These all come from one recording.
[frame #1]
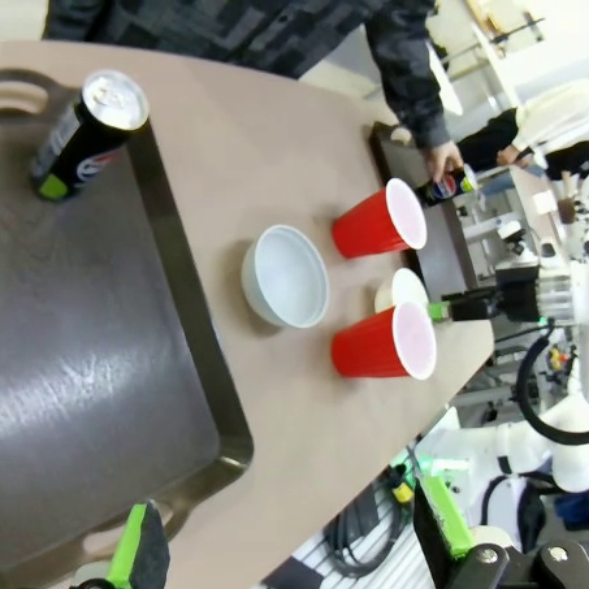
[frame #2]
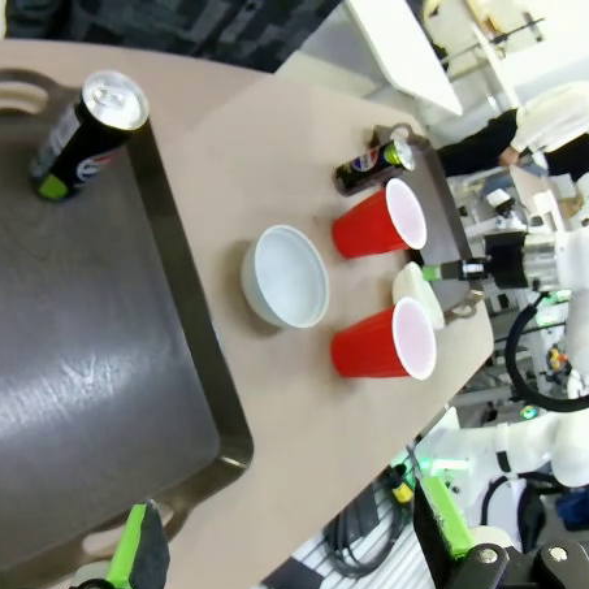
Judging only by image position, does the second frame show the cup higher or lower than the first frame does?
lower

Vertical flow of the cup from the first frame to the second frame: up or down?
down

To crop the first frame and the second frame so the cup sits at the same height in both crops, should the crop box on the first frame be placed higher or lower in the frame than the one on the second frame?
higher

